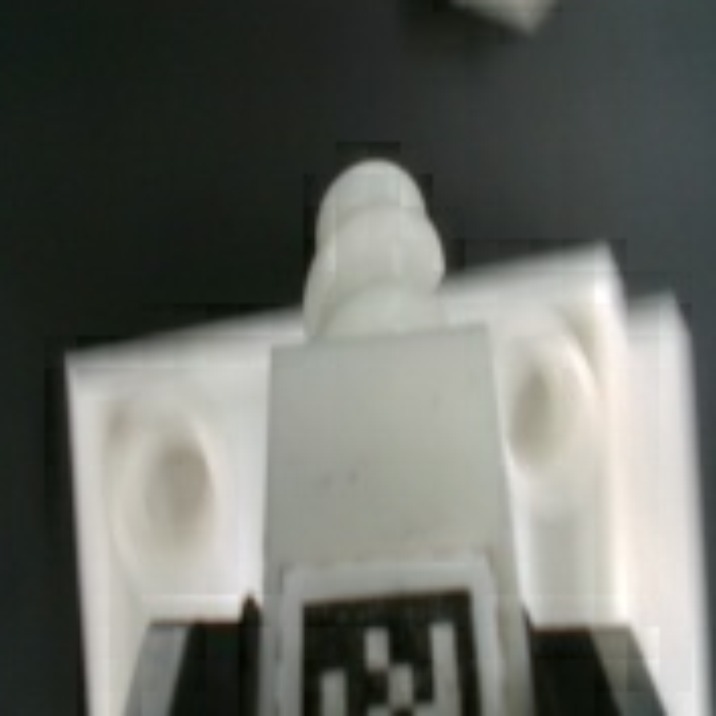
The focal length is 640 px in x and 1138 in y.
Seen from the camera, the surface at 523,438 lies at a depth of 20.8 cm.
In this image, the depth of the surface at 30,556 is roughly 19.7 cm.
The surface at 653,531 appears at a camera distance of 21.3 cm.
